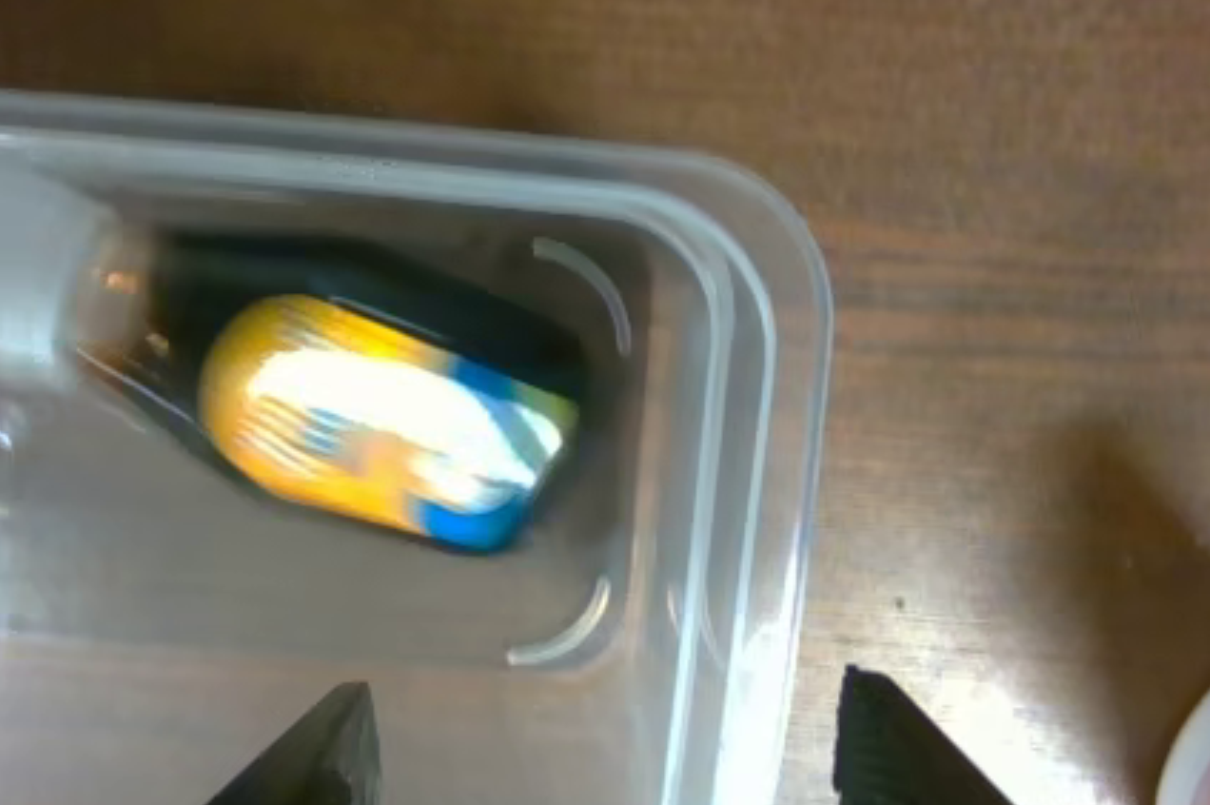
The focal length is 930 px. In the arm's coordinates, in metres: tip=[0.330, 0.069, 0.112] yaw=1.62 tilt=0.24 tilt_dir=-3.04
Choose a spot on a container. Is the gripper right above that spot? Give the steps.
Container: at (4, 629)
Where the gripper would land: (580, 445)
Error right in the picture: about -0.143 m
Error up in the picture: about -0.049 m
Picture right, in the arm's axes = (cos(yaw), sin(yaw)) = (cos(1.62), sin(1.62)) = (-0.049, 0.999)
Picture up, in the arm's axes = (-sin(yaw), cos(yaw)) = (-0.999, -0.049)
Move = error right * picture right + error up * picture up = -0.143 * (-0.049, 0.999) + (-0.049) * (-0.999, -0.049) = (0.056, -0.140) m
Goal = tip + move = (0.330, 0.069) + (0.056, -0.140) = (0.386, -0.071) m
Length of the move = sqrt(0.056^2 + (-0.140)^2) = 0.151 m
Lined up (within 0.02 m)? 0.151 >= 0.02, so no
